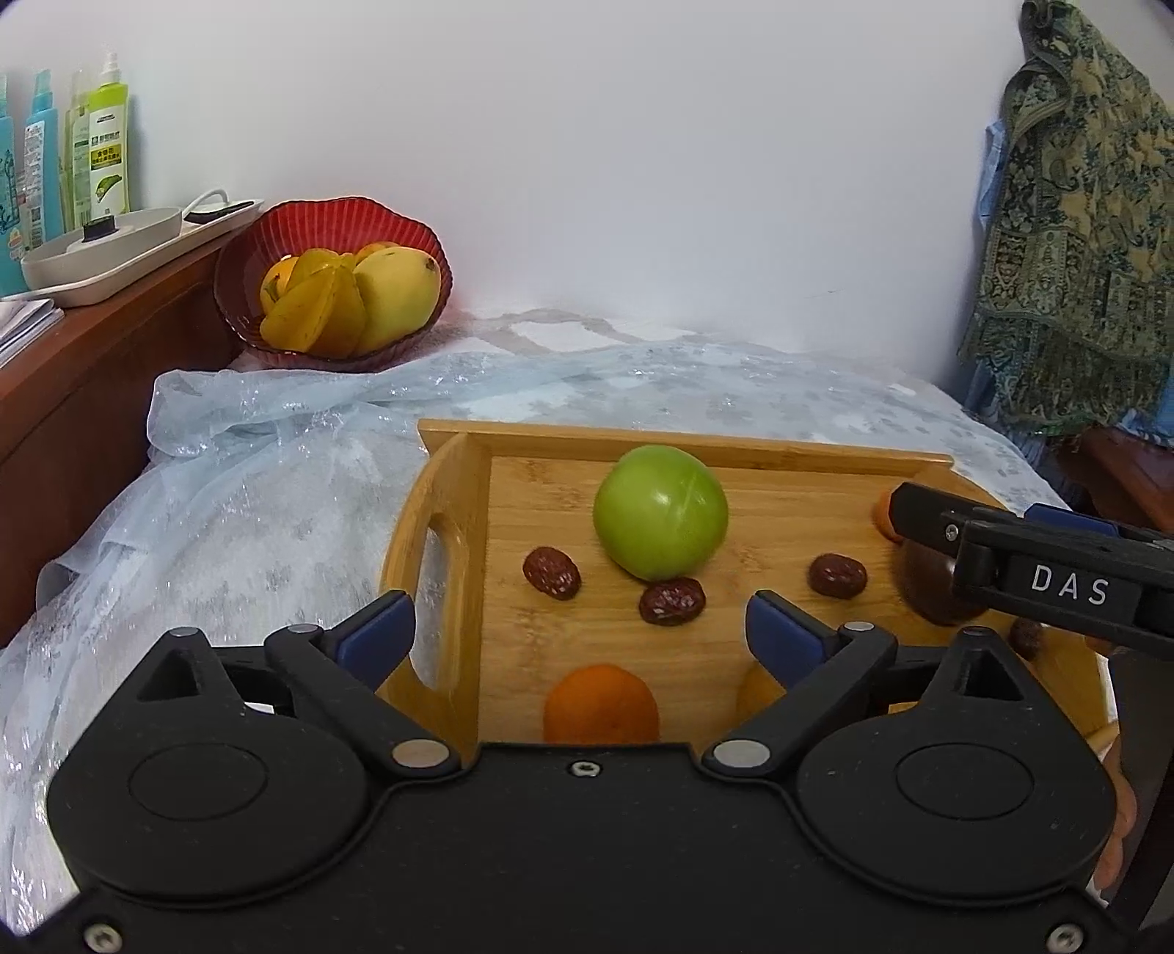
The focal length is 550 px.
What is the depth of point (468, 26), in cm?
42.8
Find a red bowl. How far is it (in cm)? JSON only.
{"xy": [352, 223], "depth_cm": 48.4}
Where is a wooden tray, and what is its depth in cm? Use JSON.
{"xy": [499, 492], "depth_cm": 29.3}
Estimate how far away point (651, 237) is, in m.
0.59
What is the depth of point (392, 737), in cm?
6.2
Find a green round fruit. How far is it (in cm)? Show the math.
Pixel: (662, 511)
Endpoints: (608, 475), (713, 553)
Size in the image = √((713 - 608)² + (553 - 475)²) = 131 px
Physical size ≈ 5.7 cm
Depth = focal length × physical size / size in the image = 550 × 5.7 / 131 = 23.9 cm
